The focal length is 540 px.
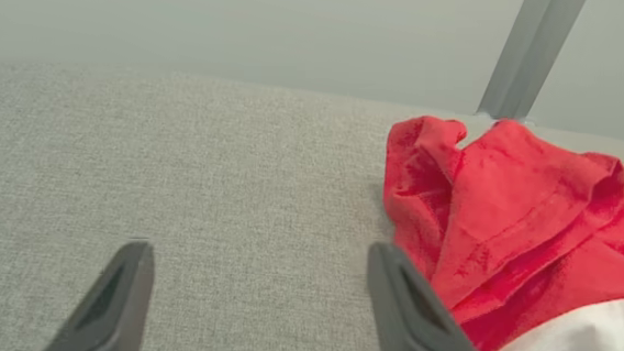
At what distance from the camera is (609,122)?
0.81 metres

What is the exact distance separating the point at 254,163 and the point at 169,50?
0.45m

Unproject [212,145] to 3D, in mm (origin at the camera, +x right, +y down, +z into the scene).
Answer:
(-62, -19, 331)

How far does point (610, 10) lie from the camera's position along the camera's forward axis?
28.47 inches

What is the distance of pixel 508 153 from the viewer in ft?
0.88

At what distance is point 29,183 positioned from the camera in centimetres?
27.1

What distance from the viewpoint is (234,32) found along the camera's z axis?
0.70 meters

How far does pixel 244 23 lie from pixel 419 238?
0.51 metres

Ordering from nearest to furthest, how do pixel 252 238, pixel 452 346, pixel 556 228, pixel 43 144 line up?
1. pixel 452 346
2. pixel 556 228
3. pixel 252 238
4. pixel 43 144

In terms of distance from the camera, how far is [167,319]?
0.709 feet

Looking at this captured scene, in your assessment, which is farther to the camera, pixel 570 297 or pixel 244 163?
pixel 244 163

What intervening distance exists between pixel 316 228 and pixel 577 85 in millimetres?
625

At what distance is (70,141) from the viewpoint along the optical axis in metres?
0.31

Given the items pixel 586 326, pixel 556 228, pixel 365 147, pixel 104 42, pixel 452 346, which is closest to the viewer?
pixel 452 346

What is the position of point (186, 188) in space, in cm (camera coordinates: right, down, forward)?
(-6.9, 0.7, 28.9)

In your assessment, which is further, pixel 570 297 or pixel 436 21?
pixel 436 21

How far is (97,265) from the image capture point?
23.3 cm

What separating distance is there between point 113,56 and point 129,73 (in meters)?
0.33

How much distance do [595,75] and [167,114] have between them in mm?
631

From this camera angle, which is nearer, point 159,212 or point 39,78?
point 159,212

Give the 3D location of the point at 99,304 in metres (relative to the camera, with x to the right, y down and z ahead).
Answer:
(-0.035, 0.021, 0.083)

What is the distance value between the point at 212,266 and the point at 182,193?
0.187 feet

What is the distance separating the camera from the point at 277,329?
224 millimetres
